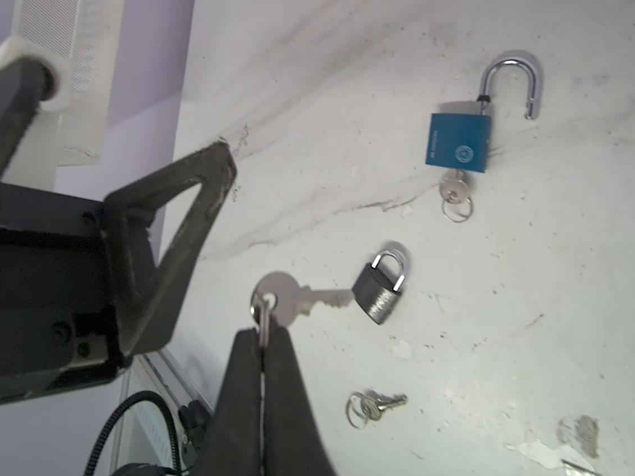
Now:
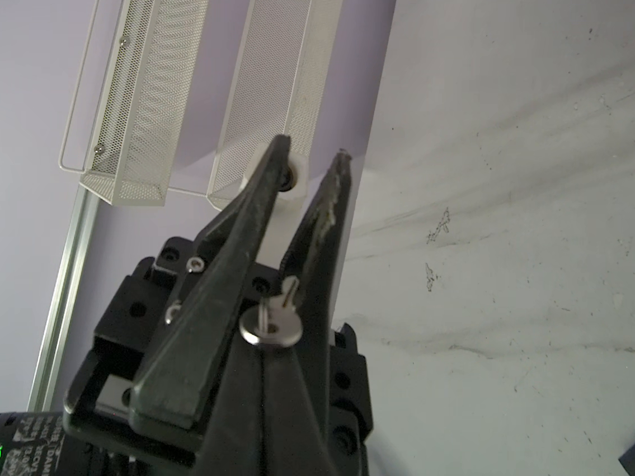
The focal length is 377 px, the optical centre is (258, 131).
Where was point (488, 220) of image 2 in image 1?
[274, 127]
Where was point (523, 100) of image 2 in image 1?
[298, 15]
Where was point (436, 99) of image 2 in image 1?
[237, 24]
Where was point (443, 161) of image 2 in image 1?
[242, 81]
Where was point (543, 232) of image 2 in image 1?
[310, 128]
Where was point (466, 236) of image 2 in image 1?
[260, 145]
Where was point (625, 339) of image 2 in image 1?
[357, 199]
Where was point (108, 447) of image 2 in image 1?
moved
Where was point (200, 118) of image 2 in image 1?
out of view
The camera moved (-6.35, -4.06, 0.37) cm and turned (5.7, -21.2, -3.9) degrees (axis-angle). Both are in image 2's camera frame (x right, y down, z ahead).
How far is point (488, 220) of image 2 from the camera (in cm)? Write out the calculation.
In image 1: (274, 127)
Lens distortion: small
Without the rotation = (274, 127) rotated by (-5.7, 21.2, 3.9) degrees = (422, 173)
Parallax in x = 422 - 488 = -66 px
Pixels from centre = 422 - 258 = 164 px
Depth = (focal length · move right - pixels from centre · move ahead) / parallax = (377 · (-6.35) - 164 · 0.37) / (-66) = (-2393.95 - 60.68) / (-66) = -2454.63 / (-66) = 37.2 cm
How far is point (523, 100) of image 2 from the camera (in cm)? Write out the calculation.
In image 1: (298, 15)
Lens distortion: small, but non-square pixels can throw off triangulation
Depth ≈ 36.6 cm
